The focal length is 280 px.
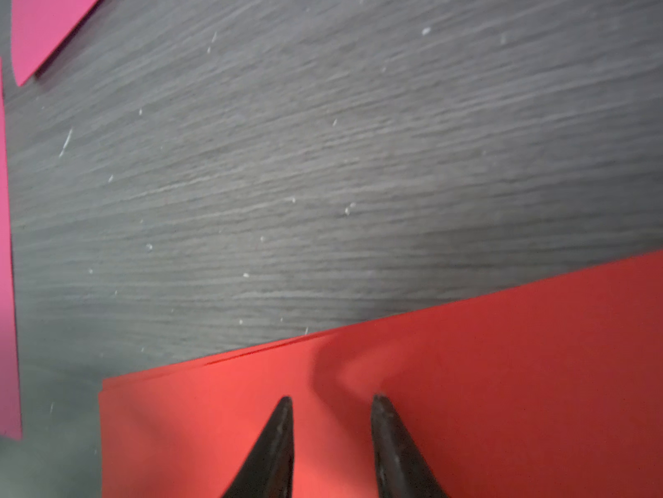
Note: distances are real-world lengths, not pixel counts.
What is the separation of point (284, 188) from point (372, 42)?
58 millimetres

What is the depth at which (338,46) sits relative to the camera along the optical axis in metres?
0.10

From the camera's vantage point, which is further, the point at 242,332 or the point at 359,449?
the point at 242,332

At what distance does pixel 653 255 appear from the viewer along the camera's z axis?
0.218 ft

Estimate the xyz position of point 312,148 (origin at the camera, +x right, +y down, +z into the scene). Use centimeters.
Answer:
(-0.8, -3.6, 10.9)

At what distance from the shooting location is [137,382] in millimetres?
155

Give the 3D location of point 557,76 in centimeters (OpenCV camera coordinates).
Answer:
(6.2, -4.4, 7.5)

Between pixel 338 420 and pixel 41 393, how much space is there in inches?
9.59

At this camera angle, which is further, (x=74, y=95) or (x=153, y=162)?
(x=74, y=95)

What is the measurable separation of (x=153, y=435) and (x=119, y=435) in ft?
0.11

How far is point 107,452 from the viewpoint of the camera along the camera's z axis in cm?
16.9

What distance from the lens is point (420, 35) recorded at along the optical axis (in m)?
0.09

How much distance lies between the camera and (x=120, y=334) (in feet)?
0.54

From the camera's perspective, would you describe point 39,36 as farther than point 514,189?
Yes

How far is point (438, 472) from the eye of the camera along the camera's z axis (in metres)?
0.09

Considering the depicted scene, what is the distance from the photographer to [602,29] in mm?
71

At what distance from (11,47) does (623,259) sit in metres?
0.38
